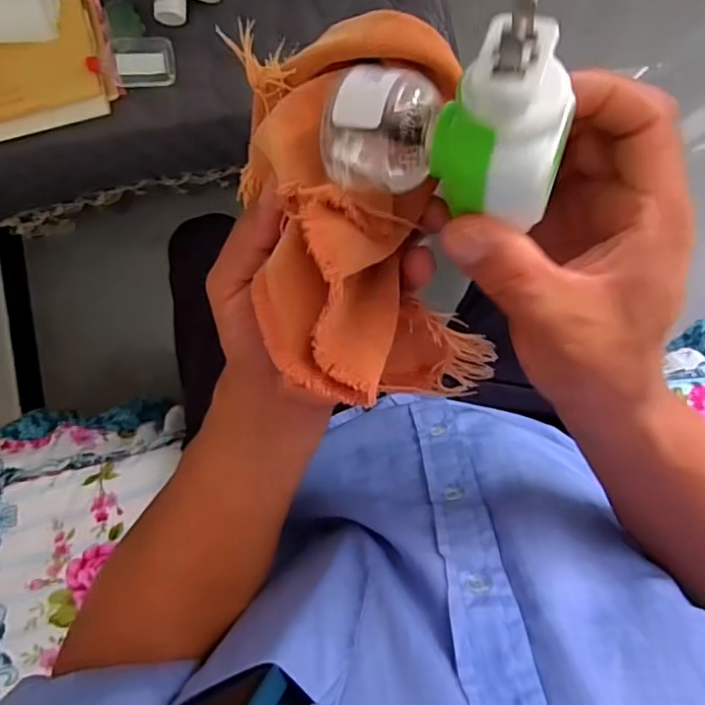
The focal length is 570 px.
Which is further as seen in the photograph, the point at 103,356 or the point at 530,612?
the point at 103,356

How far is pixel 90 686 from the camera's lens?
0.965 feet

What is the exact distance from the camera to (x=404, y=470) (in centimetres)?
39.0

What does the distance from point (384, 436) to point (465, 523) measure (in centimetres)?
13.8

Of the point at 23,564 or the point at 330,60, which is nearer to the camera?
the point at 330,60

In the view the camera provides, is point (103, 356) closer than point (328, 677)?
No

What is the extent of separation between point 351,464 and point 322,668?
18.4 cm

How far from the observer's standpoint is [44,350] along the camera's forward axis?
1221 mm

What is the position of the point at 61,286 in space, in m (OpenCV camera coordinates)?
(-0.634, -0.146, 1.211)

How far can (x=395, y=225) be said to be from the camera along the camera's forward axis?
0.232 metres

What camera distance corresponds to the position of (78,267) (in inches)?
48.02

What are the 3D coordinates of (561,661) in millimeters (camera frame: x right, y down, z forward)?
(82, 121, 236)

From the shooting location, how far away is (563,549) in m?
0.312

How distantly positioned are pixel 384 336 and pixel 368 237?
0.044 m

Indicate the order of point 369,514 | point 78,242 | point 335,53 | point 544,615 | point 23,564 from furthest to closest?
point 78,242
point 23,564
point 369,514
point 544,615
point 335,53

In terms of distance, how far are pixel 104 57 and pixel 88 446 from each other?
18.27 inches

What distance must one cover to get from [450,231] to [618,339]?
0.258 ft

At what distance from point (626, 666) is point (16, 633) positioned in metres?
0.696

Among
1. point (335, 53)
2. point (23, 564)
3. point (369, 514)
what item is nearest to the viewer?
point (335, 53)

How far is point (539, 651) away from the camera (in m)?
0.243

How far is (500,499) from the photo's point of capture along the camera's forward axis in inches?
13.40

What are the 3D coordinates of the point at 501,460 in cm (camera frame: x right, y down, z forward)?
(9.9, 7.1, 38.8)

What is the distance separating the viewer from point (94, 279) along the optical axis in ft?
4.092
